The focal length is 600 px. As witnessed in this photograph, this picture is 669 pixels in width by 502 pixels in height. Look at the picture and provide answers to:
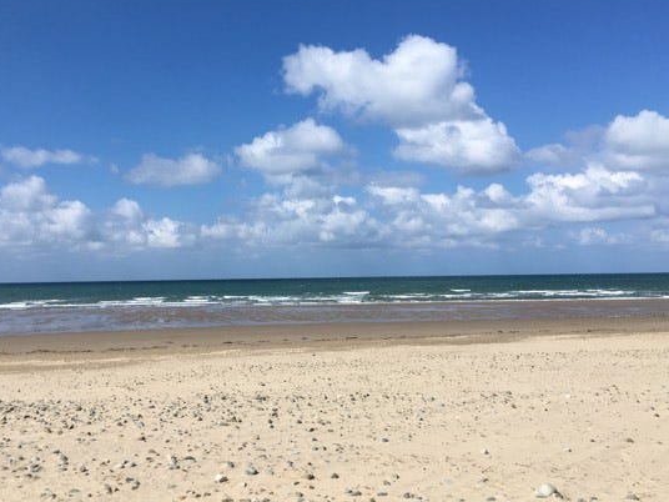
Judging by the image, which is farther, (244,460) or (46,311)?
(46,311)

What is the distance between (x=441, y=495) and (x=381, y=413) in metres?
4.11

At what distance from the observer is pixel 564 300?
2384 inches

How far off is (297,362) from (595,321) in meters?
25.1

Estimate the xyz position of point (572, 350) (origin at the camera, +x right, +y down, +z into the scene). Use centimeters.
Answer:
(809, 340, 2079)

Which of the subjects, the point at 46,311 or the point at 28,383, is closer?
the point at 28,383

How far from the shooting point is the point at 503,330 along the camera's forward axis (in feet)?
106

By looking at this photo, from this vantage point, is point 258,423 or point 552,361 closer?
point 258,423

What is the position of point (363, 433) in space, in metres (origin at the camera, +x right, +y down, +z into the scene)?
(0.46, 2.88, 9.44)

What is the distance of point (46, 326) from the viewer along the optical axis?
3704cm

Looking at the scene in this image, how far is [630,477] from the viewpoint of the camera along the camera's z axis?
735 centimetres

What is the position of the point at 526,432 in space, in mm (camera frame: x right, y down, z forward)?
(2977, 2832, 9440)

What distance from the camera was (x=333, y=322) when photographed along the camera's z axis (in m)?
37.6

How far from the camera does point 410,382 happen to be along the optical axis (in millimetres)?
14227

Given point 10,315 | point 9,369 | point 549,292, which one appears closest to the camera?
point 9,369

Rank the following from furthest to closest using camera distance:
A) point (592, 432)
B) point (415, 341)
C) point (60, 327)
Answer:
point (60, 327), point (415, 341), point (592, 432)

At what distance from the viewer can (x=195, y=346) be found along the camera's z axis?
25.6 metres

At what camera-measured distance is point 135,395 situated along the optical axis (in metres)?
13.2

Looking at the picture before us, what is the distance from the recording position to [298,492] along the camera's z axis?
22.4 feet

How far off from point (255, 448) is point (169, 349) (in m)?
17.3

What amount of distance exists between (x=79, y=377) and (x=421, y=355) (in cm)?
1075

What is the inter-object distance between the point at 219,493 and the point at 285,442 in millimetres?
2206

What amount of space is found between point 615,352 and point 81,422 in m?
16.5
